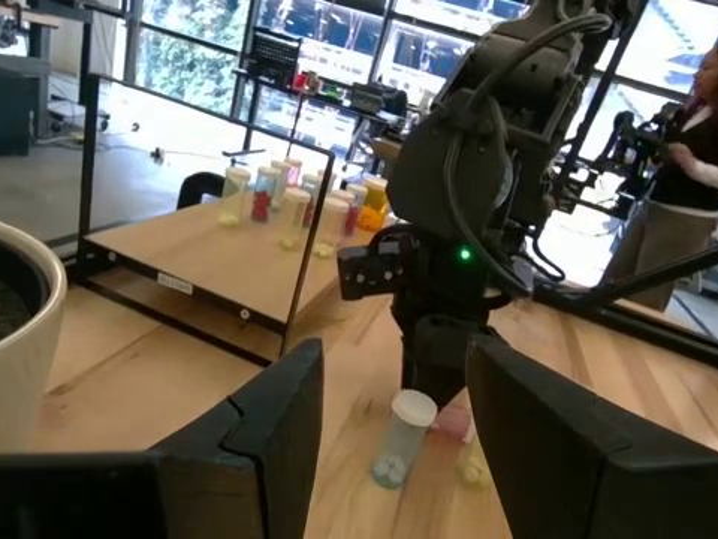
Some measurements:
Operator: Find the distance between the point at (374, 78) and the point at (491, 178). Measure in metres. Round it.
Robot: Approximately 3.59 m
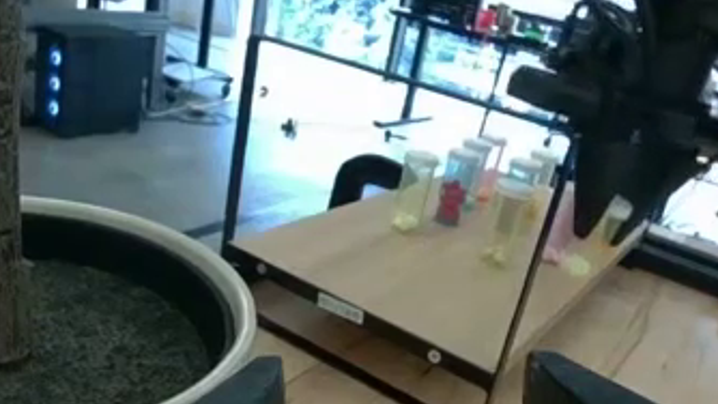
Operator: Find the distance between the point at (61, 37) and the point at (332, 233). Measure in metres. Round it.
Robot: Approximately 2.57 m
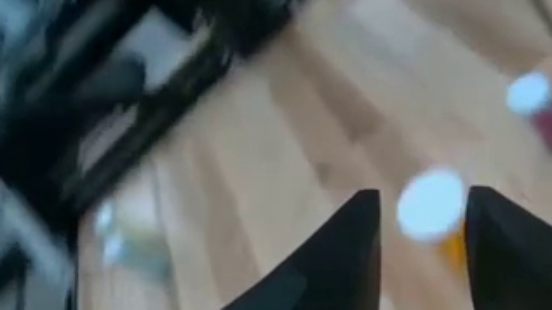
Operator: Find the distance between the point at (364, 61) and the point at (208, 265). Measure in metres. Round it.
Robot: Approximately 0.26 m
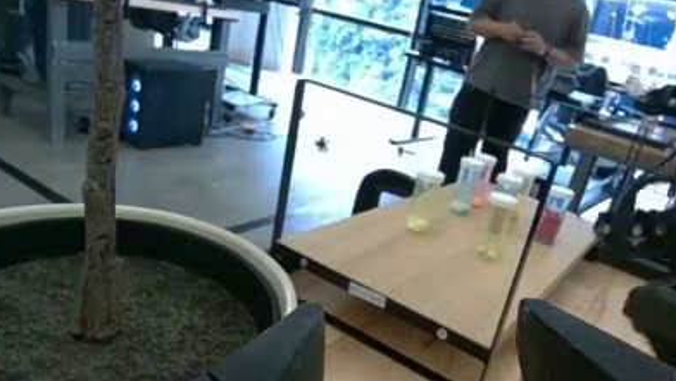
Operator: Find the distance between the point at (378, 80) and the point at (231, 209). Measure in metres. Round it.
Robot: Approximately 2.32 m
